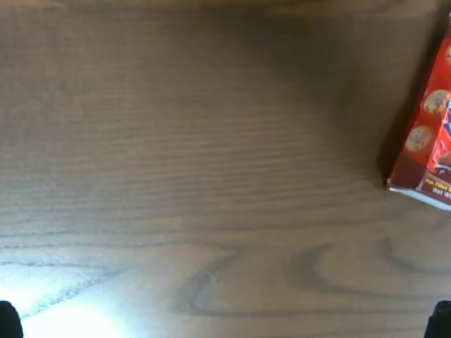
How much approach distance remains between the fingertips and the red snack bag near x=446, y=165?
Options: 16.9 in | 12.0 in | 6.0 in | 8.5 in
8.5 in
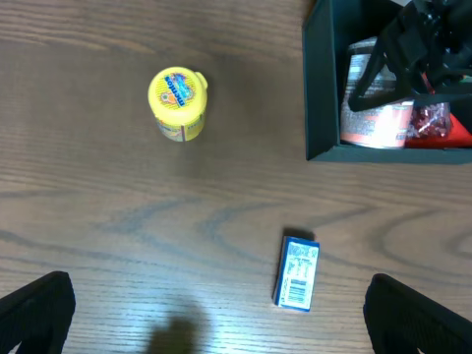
How much approach distance remains between the fingertips and the yellow round-lidded tub near x=178, y=94?
Options: 9.2 in | 14.8 in
9.2 in
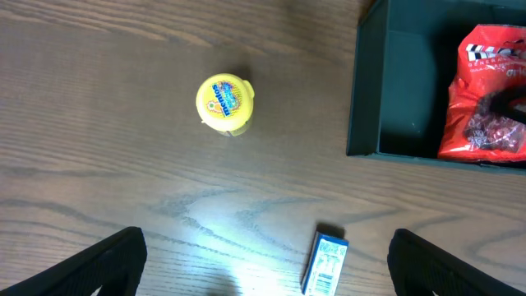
How much approach distance remains between the fingertips and the snack bag near x=485, y=136?
Options: 15.2 in | 7.4 in | 30.8 in
7.4 in
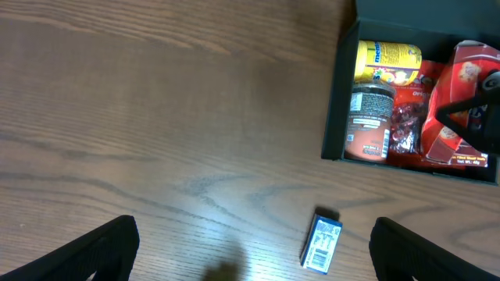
How much approach distance remains between the fingertips and the red snack bag near x=474, y=61?
Options: 9.4 in | 20.4 in
9.4 in
